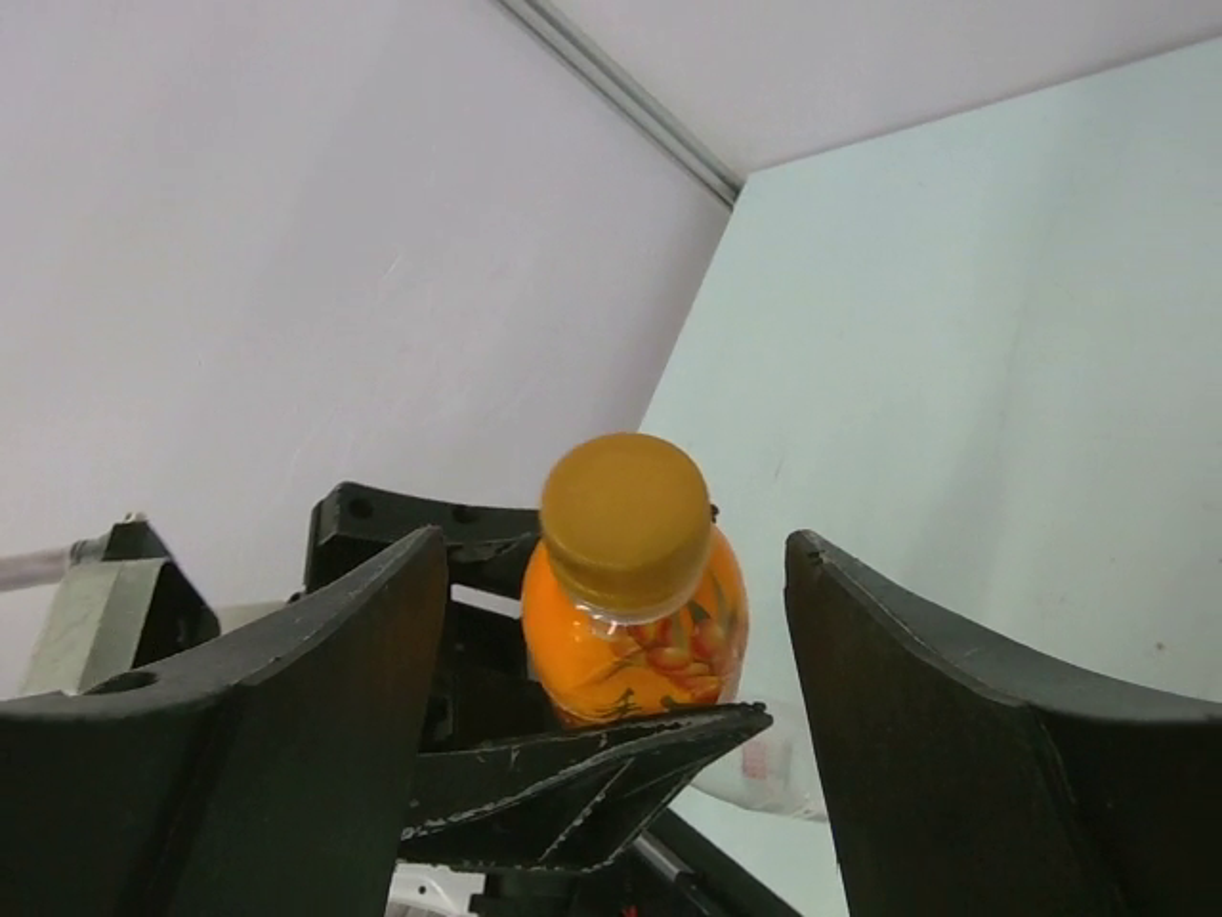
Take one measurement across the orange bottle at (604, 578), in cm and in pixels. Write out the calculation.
Real size ~ 5.7 cm
Edge pixels: (523, 593), (734, 556)
Size in the image = sqrt((734 - 523)**2 + (593 - 556)**2) = 214 px
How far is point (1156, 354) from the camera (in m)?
0.49
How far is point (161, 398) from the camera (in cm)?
68.4
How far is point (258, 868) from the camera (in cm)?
7.5
